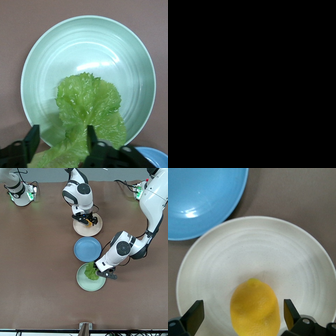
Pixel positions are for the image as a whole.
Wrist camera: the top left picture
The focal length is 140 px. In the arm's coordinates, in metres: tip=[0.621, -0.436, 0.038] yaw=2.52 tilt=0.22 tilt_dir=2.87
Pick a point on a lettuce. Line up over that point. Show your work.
Lettuce: at (89, 108)
Where the gripper would land: (59, 128)
Offset right in the picture ≈ 0.038 m
Offset up in the picture ≈ 0.030 m
Picture right, in the arm's axes = (cos(yaw), sin(yaw)) = (cos(2.52), sin(2.52)) = (-0.813, 0.582)
Picture up, in the arm's axes = (-sin(yaw), cos(yaw)) = (-0.582, -0.813)
Move = offset right × picture right + offset up × picture up = 0.038 × (-0.813, 0.582) + 0.030 × (-0.582, -0.813) = (-0.048, -0.002) m
New position = tip + move = (0.621, -0.436) + (-0.048, -0.002) = (0.573, -0.438) m
Length of the move = √((-0.048)² + (-0.002)²) = 0.048 m
Already lined up (within 0.02 m)? 0.048 ≥ 0.02, so no
